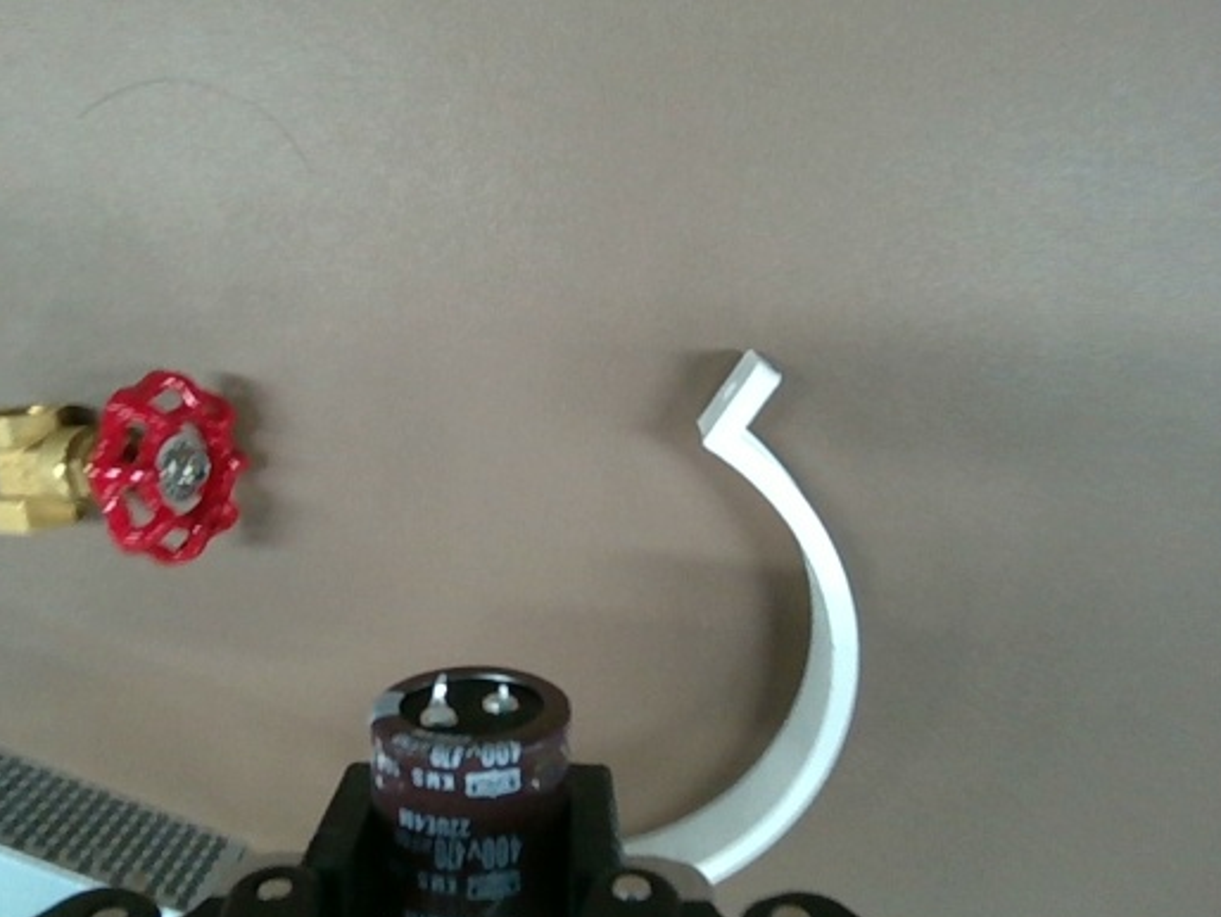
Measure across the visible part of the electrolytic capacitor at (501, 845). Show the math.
True size ≈ 2.5 cm
Opposite edges: (391, 844), (567, 847)
Size in the image = sqrt((567 - 391)^2 + (847 - 844)^2) = 176 px
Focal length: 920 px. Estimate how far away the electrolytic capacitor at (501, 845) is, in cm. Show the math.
Distance from the camera = focal length * true size / size in the image = 920 * 2.5 / 176 = 13.1 cm
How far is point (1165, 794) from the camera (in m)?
0.284
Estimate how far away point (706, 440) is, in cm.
23.8
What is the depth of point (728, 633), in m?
0.279
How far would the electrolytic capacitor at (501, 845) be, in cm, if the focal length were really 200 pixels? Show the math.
Distance from the camera = focal length * true size / size in the image = 200 * 2.5 / 176 = 2.8 cm
